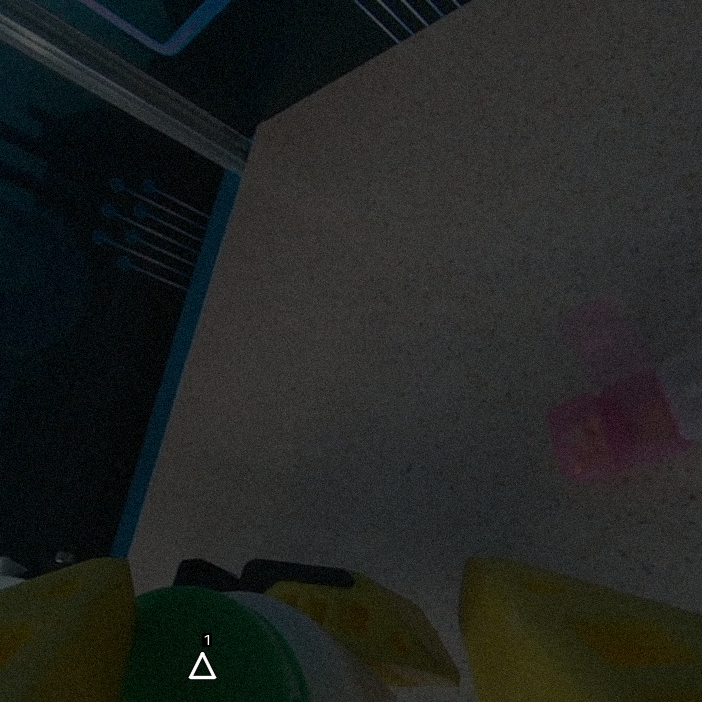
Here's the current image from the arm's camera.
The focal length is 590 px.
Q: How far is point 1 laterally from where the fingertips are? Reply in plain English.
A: To be in line with point 1, the fingertips should slide 14mm left.
